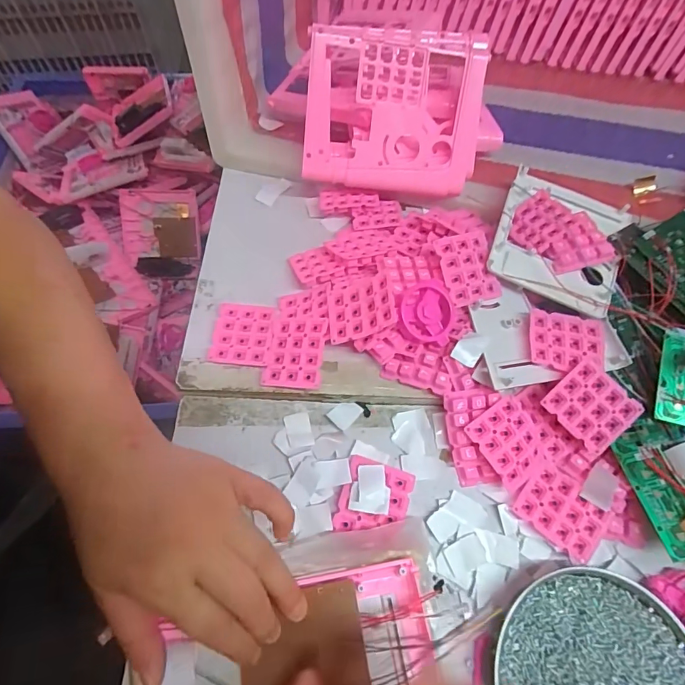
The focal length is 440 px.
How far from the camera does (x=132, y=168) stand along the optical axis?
2.759ft

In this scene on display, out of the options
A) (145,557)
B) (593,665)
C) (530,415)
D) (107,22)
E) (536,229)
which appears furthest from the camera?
(107,22)

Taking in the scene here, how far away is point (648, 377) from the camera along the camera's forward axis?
1.192ft

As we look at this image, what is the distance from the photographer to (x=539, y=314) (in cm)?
36.6

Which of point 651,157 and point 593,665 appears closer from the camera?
point 593,665

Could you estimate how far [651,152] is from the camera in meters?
0.496

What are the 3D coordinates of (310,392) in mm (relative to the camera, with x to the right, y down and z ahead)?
(-26, 42, 365)

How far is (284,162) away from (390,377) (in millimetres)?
277

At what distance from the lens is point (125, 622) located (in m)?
0.227

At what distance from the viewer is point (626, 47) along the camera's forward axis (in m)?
0.548

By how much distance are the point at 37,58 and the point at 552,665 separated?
2056mm

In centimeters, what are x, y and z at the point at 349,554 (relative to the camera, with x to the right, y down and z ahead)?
(0.5, 14.1, 29.2)

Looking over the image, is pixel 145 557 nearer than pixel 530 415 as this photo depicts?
Yes

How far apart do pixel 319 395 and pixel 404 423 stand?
75 millimetres

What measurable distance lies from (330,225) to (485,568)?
344 millimetres

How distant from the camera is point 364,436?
1.190 ft

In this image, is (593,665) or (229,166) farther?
(229,166)

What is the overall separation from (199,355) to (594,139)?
503 mm

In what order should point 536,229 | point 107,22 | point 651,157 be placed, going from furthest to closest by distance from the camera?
point 107,22, point 651,157, point 536,229

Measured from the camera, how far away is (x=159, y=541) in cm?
22.0

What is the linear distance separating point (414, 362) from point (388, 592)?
17.0 centimetres

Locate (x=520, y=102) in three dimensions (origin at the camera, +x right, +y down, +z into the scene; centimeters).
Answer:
(22.2, -29.9, 54.6)

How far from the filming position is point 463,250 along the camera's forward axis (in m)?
0.373
